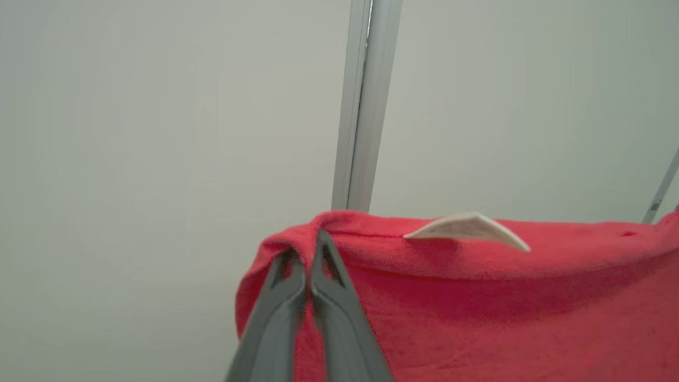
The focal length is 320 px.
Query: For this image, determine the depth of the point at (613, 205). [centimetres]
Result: 81.1 centimetres
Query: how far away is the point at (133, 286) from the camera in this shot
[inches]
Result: 16.2 inches
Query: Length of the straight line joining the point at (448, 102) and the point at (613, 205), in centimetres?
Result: 61.5 centimetres
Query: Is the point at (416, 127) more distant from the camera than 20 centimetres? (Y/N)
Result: Y
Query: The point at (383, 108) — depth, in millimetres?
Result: 456 millimetres
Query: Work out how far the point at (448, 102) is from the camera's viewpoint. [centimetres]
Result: 50.0 centimetres
